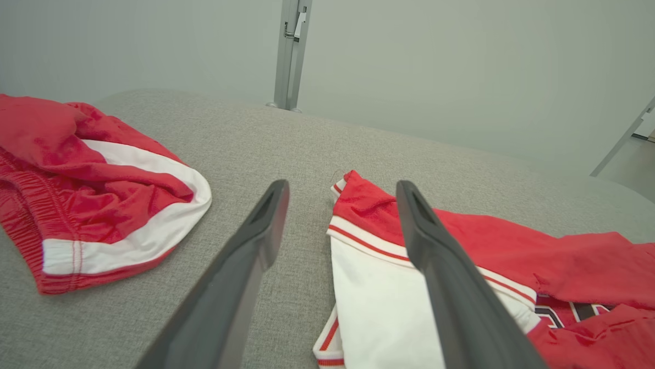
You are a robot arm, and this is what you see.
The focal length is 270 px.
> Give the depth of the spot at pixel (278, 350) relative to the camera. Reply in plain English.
The spot at pixel (278, 350) sits 16.1 cm from the camera.
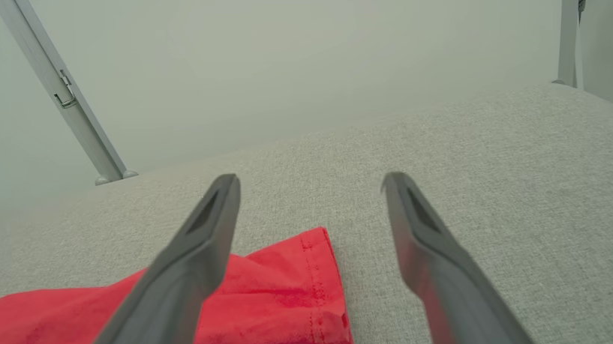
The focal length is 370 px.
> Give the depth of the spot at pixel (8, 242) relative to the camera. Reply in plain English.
The spot at pixel (8, 242) sits 40.7 cm from the camera.
